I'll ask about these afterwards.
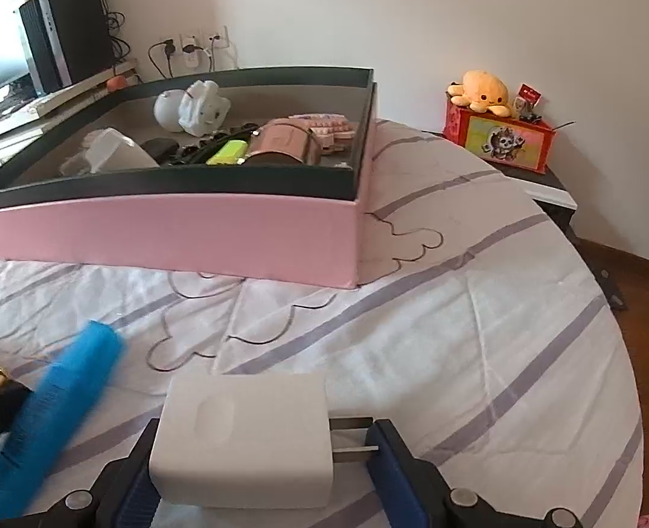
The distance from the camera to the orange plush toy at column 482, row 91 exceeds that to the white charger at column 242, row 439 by 862 mm.
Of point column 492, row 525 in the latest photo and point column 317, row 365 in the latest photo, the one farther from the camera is point column 317, row 365 in the latest photo.
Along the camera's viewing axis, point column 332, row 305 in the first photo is 162 mm out.
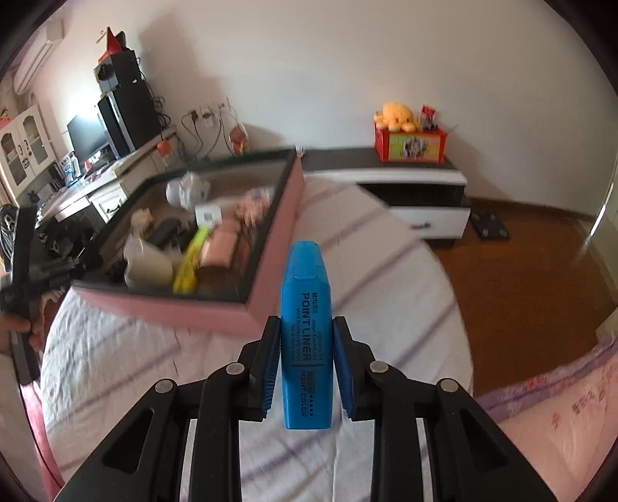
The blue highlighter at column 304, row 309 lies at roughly 104 mm from the camera.
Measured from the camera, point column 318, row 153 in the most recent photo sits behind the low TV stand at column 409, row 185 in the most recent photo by 209 mm.
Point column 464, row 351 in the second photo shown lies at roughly 144 mm from the camera.
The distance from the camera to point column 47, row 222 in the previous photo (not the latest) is 173 mm.
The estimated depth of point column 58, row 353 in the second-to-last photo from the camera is 142 mm.
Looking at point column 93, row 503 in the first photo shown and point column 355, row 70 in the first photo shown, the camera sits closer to point column 93, row 503 in the first photo shown.
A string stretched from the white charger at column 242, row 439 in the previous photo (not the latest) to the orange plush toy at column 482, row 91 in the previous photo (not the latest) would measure 1147 mm.
